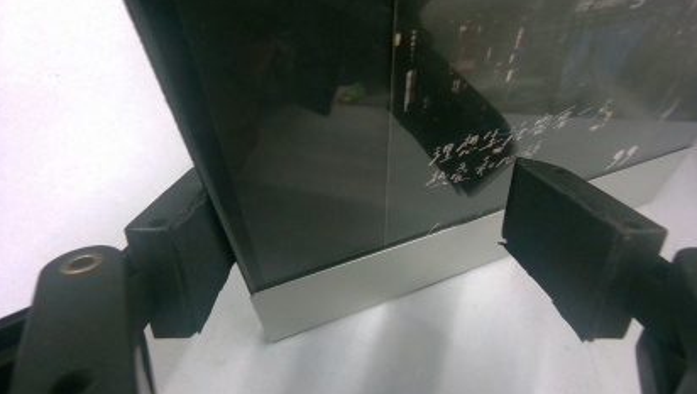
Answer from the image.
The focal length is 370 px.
Input: Tell me which of point <83, 95> and point <569, 63> sits nearer to the lens. Tell me briefly.
Output: Between point <83, 95> and point <569, 63>, the one more in the foreground is point <569, 63>.
Input: Tell me which of point <39, 198> and point <300, 234> sits nearer to the lens. Tell me briefly.
Output: Between point <39, 198> and point <300, 234>, the one more in the foreground is point <300, 234>.
Input: If I'm looking through this camera, how far away is point <366, 224>? Tell me briefly.
Output: The camera sees point <366, 224> at a depth of 3.3 in.
Input: Guess how far point <373, 153> is from the lens. Tell me briefly.
Output: From where the picture was taken, point <373, 153> is about 2.8 in away.
